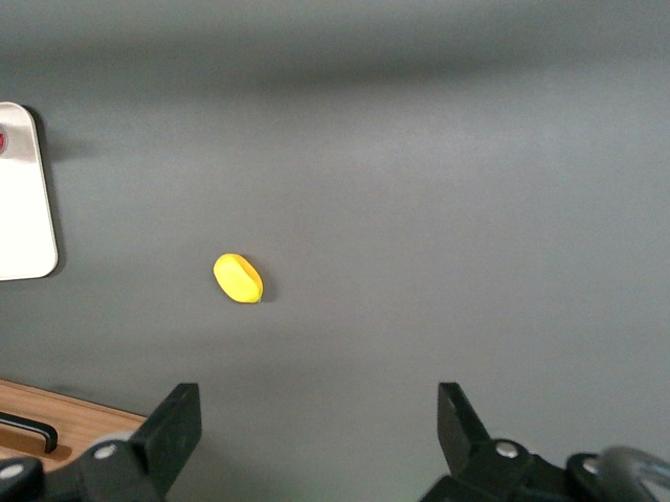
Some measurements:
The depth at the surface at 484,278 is 0.605 m.
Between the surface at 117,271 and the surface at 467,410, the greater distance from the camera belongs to the surface at 117,271.
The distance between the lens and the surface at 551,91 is 0.562 m.
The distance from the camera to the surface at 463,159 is 0.577 m.
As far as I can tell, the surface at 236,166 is 0.584 m from the camera.
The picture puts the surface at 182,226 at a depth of 0.598 m.
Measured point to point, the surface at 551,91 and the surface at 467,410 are 0.567 m apart.
